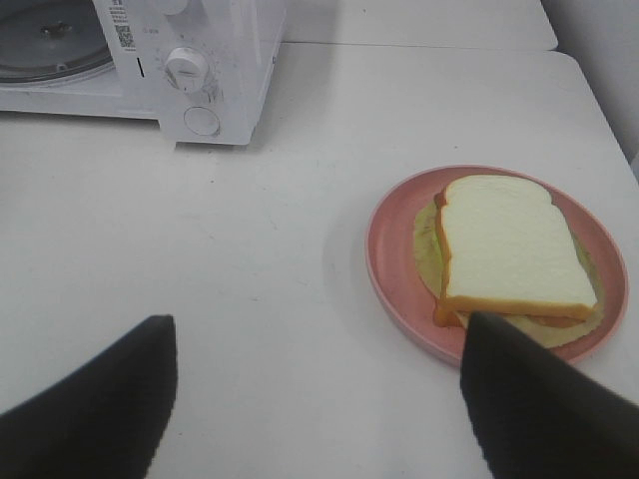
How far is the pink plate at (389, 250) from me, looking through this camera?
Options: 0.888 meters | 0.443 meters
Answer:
0.443 meters
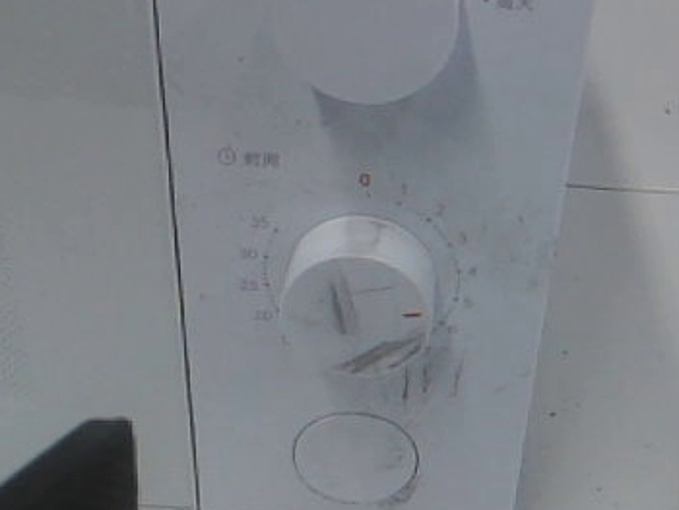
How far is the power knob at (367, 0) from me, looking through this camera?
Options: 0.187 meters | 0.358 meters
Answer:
0.187 meters
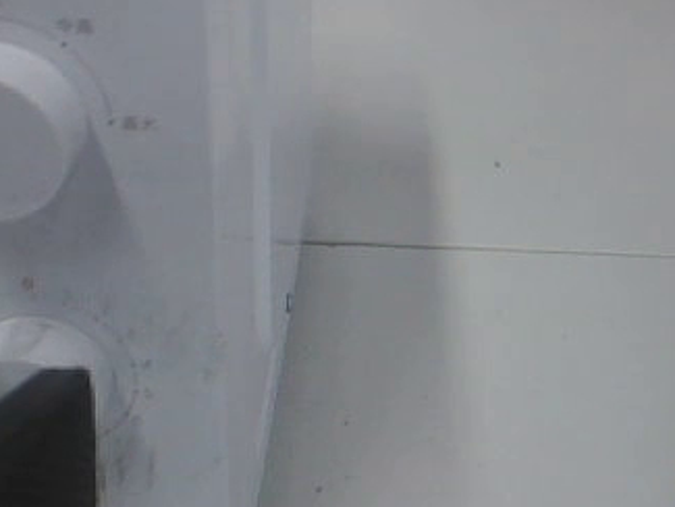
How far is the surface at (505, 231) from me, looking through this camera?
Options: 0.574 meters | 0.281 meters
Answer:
0.574 meters
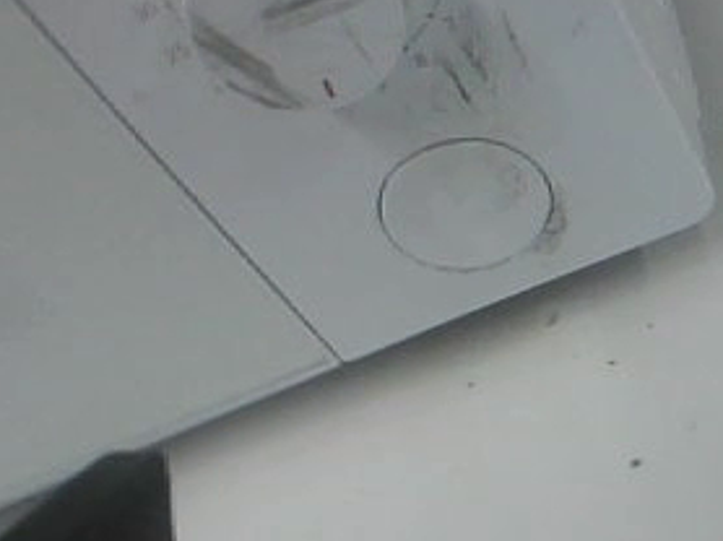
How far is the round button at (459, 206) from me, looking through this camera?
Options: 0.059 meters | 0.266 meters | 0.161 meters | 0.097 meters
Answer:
0.266 meters
